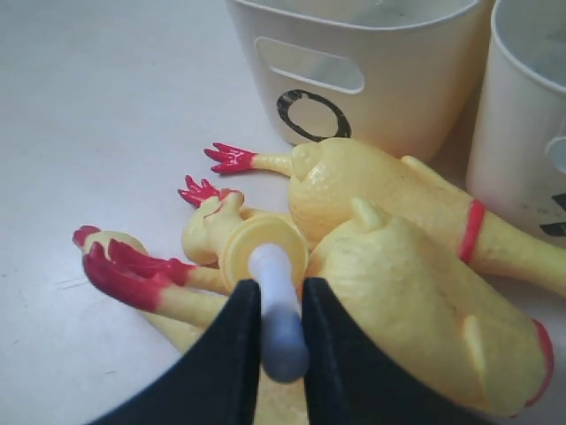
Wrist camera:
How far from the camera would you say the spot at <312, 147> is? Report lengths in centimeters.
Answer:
27.8 centimeters.
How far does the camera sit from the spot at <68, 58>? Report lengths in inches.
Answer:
20.6 inches.
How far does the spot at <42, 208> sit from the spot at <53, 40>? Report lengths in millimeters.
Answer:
271 millimeters.
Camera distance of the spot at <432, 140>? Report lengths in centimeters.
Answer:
31.6 centimeters.
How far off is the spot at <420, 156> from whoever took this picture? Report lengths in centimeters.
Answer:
32.5 centimeters.
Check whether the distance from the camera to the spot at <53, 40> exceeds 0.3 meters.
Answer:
Yes.
